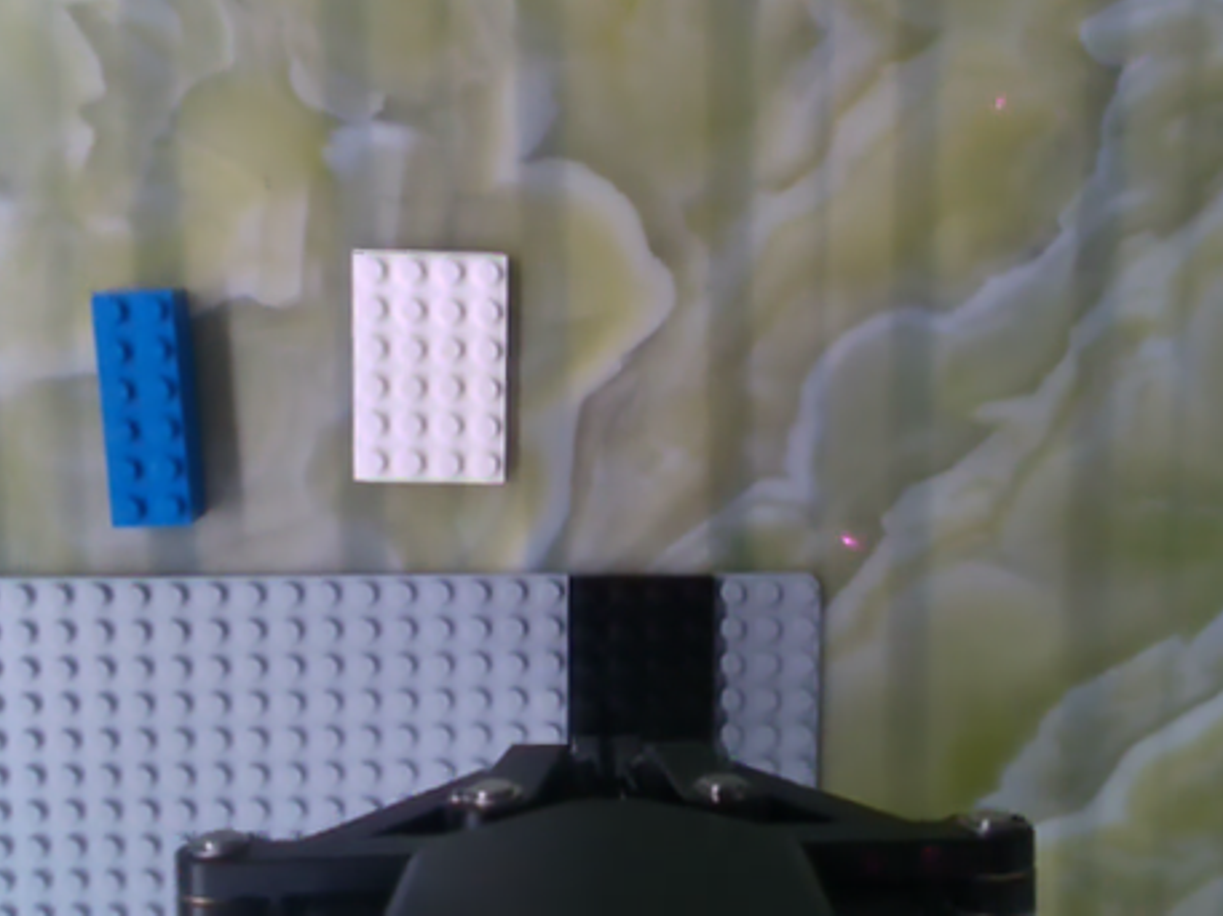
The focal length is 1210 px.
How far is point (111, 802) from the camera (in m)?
0.263
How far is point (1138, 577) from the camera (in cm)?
27.0
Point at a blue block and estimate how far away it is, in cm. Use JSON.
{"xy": [143, 325], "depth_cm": 24.4}
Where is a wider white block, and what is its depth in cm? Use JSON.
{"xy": [426, 295], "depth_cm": 25.3}
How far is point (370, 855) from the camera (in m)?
0.111
